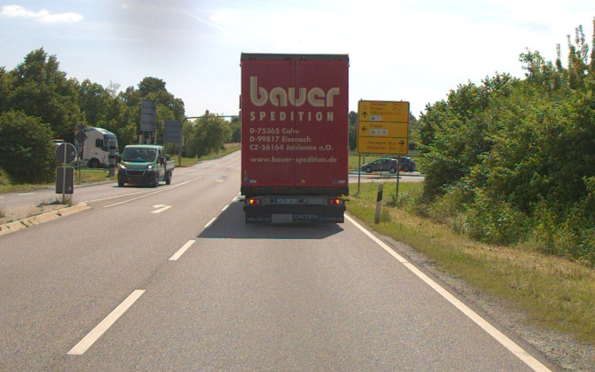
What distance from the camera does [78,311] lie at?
808cm

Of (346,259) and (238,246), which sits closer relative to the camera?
(346,259)

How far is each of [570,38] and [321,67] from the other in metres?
15.5

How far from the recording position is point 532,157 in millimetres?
18513

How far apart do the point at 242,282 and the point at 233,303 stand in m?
1.46

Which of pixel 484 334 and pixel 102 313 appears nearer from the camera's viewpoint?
pixel 484 334

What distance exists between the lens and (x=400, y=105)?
128ft

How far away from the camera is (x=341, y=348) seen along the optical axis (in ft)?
22.0

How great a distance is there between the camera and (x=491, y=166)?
843 inches

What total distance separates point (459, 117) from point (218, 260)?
22.9 m

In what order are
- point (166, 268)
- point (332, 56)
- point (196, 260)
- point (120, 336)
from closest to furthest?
point (120, 336) < point (166, 268) < point (196, 260) < point (332, 56)

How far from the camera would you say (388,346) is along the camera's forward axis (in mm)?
6784

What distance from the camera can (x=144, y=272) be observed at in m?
10.8

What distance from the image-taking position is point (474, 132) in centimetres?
2606

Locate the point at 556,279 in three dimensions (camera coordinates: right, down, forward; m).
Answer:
(3.60, 1.24, 11.11)

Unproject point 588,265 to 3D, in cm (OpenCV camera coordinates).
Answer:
(488, 126, 1338)

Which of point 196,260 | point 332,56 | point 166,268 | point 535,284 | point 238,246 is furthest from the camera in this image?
point 332,56

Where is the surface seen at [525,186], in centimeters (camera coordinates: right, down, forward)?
(539, 0, 1887)

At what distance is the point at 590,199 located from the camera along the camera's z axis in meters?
16.0

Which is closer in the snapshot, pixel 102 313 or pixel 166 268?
pixel 102 313

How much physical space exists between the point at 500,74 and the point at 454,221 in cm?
1472

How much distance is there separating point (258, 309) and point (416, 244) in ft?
24.1

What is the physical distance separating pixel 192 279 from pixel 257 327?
3028 mm
